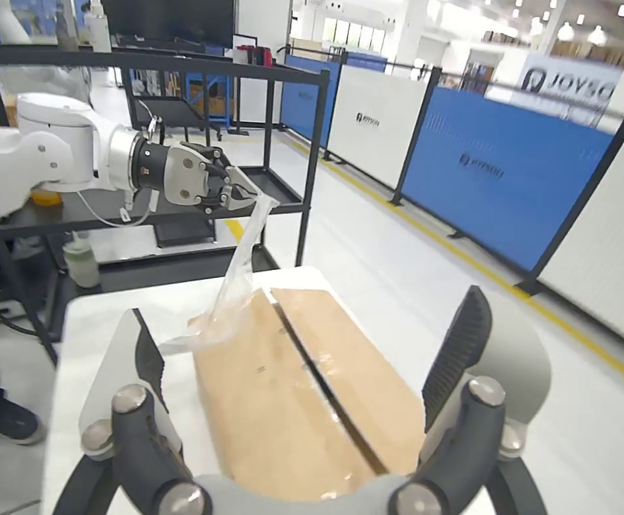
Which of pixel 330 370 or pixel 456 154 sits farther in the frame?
pixel 456 154

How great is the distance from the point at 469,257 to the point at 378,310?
1.108 metres

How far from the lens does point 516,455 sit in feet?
0.226

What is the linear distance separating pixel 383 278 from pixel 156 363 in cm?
187.9

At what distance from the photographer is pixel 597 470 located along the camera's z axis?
1.089 meters

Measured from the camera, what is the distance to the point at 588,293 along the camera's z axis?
1.836 meters

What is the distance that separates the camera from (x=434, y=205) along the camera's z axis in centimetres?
267.9

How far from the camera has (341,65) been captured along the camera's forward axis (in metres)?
3.332

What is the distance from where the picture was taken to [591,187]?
1754 mm

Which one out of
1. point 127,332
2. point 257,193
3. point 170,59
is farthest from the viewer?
point 170,59

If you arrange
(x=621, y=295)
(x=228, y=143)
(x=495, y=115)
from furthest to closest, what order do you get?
(x=228, y=143)
(x=495, y=115)
(x=621, y=295)

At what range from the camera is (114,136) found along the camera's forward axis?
0.382 metres

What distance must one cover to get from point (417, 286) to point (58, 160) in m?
1.823

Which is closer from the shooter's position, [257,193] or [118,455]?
[118,455]

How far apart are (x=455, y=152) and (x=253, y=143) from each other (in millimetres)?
2175

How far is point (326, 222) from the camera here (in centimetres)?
241.5

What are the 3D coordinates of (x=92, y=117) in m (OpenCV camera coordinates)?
(-0.258, -0.163, 0.373)

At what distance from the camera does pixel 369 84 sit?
3072mm

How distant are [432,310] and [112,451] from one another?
1.819 metres

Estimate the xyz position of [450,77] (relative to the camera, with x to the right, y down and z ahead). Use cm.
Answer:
(109.7, -142.0, 247.5)

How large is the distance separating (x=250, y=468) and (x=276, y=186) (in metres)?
0.894

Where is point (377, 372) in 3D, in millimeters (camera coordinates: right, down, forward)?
(85, 150, 398)

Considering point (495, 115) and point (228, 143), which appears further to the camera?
point (228, 143)
